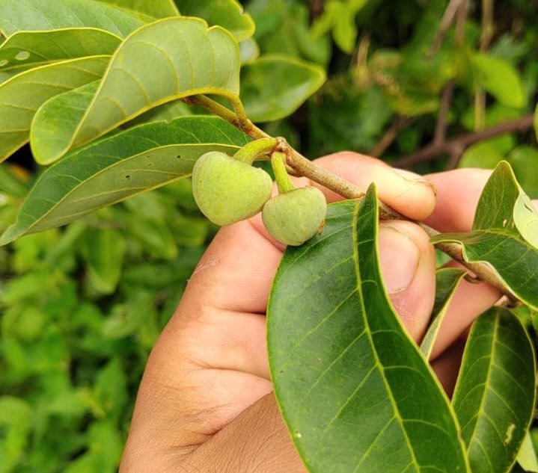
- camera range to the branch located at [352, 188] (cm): 28.8
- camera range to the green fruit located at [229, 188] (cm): 24.3
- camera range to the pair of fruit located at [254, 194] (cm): 24.7
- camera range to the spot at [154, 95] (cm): 23.0
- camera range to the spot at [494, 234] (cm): 27.9
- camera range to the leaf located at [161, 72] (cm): 22.6
